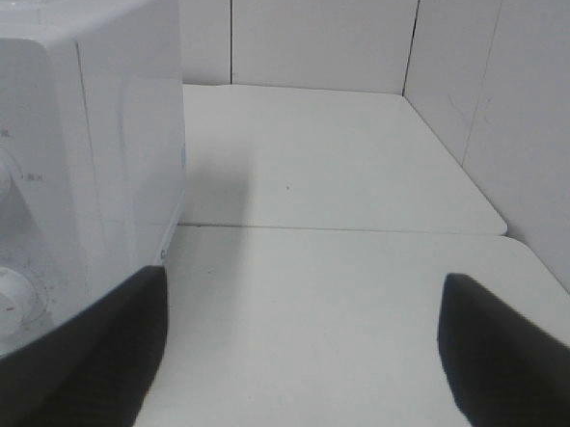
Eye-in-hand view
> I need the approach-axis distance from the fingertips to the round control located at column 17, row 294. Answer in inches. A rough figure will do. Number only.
5
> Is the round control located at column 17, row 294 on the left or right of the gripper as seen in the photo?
left
